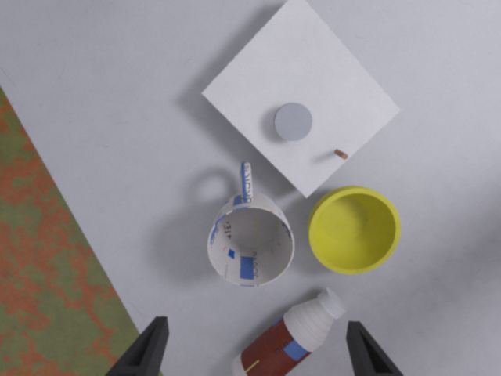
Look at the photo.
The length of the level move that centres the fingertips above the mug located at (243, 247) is 3.9 cm.
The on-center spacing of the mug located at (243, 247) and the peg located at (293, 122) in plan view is 10.9 cm.
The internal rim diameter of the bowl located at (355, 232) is 7.7 cm.
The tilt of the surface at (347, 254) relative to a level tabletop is 62 deg.
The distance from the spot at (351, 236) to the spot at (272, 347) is 14.0 cm.
